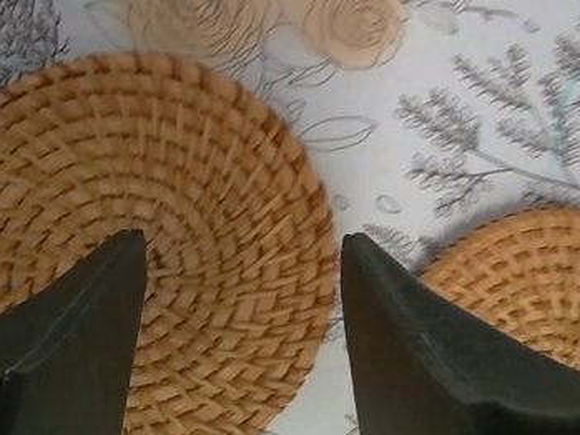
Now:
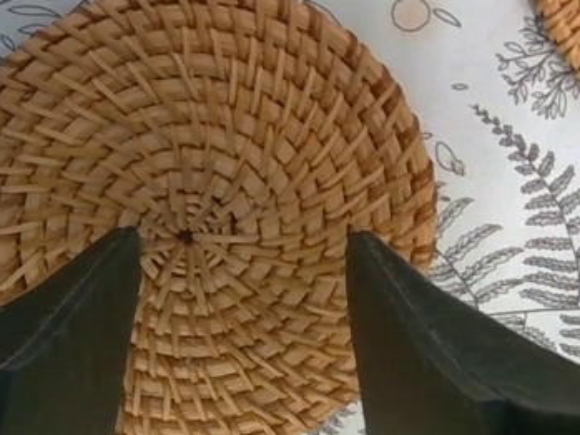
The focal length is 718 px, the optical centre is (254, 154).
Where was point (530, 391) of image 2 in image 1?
on the gripper
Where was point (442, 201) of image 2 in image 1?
out of view
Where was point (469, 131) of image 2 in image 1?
out of view
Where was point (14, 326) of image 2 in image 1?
on the gripper
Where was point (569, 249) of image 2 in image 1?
out of view
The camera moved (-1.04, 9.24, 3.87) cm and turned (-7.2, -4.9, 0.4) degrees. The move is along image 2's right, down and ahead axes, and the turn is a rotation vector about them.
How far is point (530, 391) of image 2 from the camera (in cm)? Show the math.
Same point in image 1: it moves with the camera, so can't triangulate
Depth by eye ≈ 6.7 cm
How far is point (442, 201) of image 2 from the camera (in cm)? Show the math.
Same point in image 1: out of view, so can't triangulate
Depth by eye ≈ 16.4 cm
